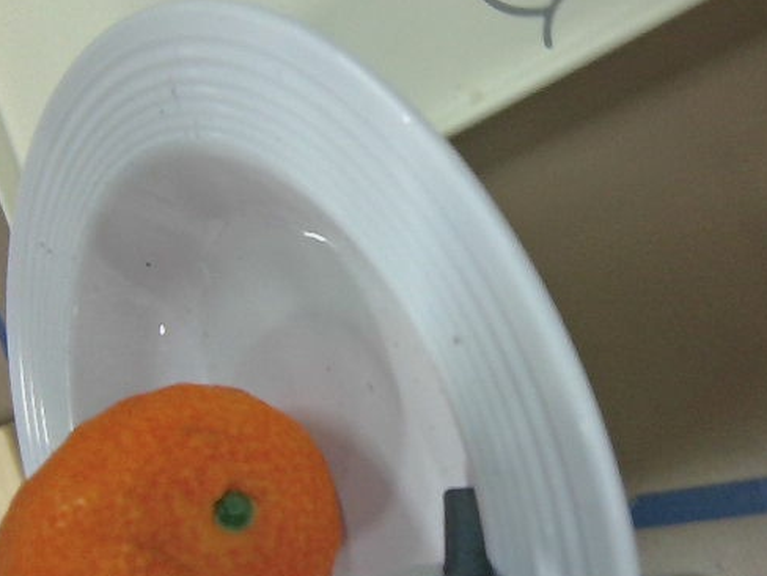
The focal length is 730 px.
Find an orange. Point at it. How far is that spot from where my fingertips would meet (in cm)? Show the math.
Where the fingertips would meet: pixel (492, 535), depth ≈ 16.0 cm
Orange: pixel (181, 516), depth ≈ 15.9 cm
Forward = object depth − fingertip depth = 15.9 − 16.0 = -0.1 cm
Right of the fingertips ≈ -6.8 cm
Down from the fingertips ≈ -0.5 cm
Distance = √(forward² + right² + down²) = √((-0.1)² + (-6.8)² + (-0.5)²) = 6.8 cm
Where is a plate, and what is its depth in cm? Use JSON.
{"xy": [241, 216], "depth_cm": 18.1}
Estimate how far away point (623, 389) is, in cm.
20.6
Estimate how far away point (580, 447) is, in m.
0.11
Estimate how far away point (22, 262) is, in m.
0.22
